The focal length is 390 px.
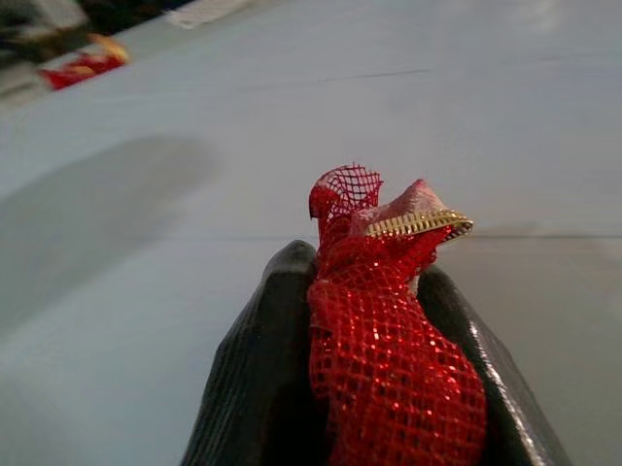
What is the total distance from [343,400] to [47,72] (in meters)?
1.012

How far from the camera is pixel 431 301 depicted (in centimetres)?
7.0

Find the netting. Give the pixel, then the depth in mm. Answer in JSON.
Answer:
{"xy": [389, 331], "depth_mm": 59}

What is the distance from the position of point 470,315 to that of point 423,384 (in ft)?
0.063

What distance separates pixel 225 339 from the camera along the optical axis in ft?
0.223

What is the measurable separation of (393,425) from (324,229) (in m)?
0.047

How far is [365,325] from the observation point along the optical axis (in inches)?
2.34

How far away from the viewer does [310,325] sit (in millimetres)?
62

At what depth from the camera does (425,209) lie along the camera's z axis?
81 mm

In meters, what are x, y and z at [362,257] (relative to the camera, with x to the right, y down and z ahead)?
(0.009, 0.005, 0.071)

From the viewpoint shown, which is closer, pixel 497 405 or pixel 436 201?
pixel 497 405

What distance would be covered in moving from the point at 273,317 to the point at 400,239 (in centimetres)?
2.8

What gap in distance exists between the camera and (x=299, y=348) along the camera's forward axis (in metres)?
0.061

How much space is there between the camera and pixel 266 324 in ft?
0.208

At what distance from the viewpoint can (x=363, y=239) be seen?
0.242 ft

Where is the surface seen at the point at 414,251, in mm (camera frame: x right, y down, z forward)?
(19, 4, 73)
